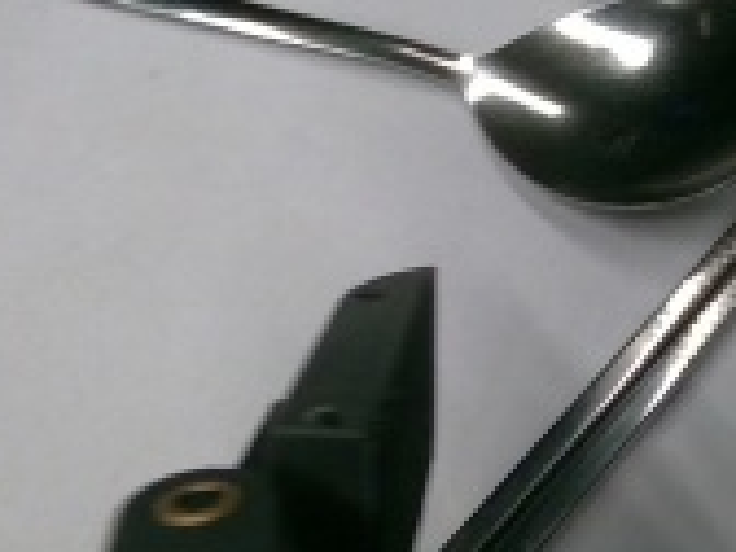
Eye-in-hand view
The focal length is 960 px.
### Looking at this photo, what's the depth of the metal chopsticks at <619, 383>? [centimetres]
12.2 centimetres

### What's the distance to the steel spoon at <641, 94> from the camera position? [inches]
4.8 inches

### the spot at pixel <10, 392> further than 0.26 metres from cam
no

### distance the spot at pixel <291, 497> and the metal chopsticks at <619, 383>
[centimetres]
6.5 centimetres

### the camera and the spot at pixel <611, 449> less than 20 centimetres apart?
yes

